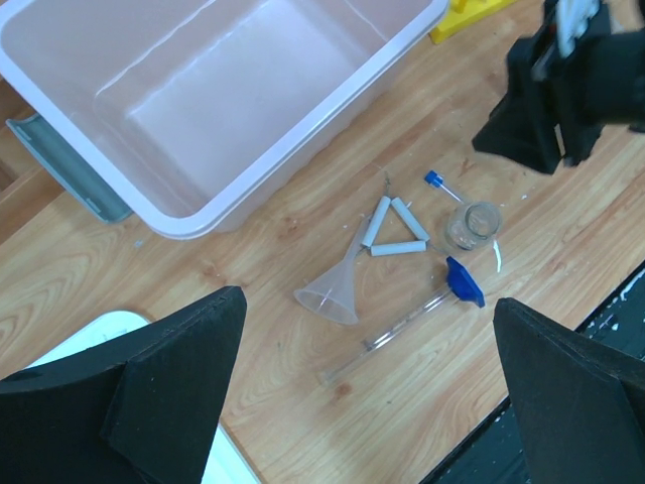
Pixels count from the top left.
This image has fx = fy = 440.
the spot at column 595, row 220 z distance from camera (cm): 44
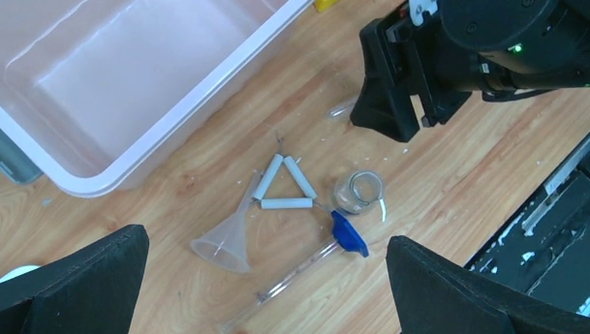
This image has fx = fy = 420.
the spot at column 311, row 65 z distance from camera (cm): 50
